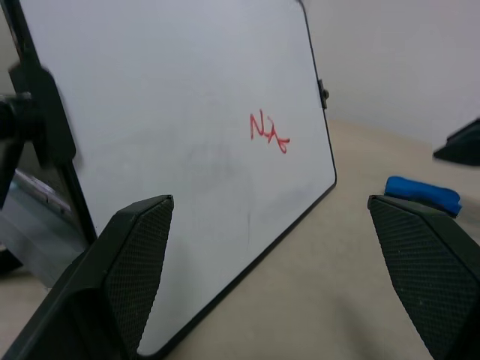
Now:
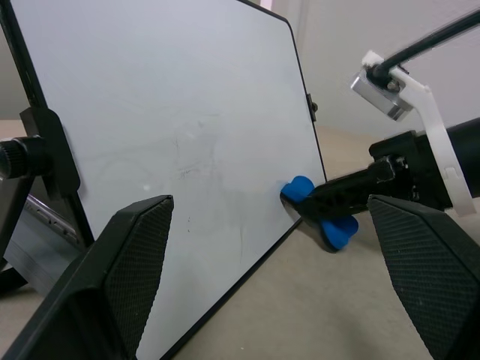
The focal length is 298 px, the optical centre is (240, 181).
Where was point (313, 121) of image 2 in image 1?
[324, 108]
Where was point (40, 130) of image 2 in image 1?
[30, 89]
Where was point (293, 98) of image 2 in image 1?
[304, 82]
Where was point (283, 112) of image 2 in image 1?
[293, 95]
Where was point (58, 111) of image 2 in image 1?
[52, 71]
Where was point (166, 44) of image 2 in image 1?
[173, 11]
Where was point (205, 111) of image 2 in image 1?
[213, 86]
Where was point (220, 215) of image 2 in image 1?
[227, 198]
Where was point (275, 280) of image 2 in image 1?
[284, 269]
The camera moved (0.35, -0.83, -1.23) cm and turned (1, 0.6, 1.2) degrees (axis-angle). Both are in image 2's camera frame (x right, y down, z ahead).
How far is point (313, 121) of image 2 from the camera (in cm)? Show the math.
Same point in image 1: (324, 108)
Lens distortion: small
With the camera's turn undone = (324, 108) rotated by (-1, -0.6, -1.2) degrees = (319, 112)
Disparity in y = 112 − 121 = -9 px, too small to triangulate
Estimated depth ≈ 34.6 cm
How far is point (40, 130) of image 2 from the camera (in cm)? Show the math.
Same point in image 1: (30, 89)
Lens distortion: small
With the camera's turn undone = (30, 89) rotated by (-1, -0.6, -1.2) degrees = (25, 98)
Disparity in y = 98 − 130 = -32 px
Pixels from centre = 98 − 181 = -83 px
Depth = (focal length × move down − pixels from centre × move ahead) ÷ disparity = (298 × (-0.83) − (-83) × (-1.23)) ÷ (-32) = (-247.34 − 102.09) ÷ (-32) = -349.43 ÷ (-32) = 10.9 cm
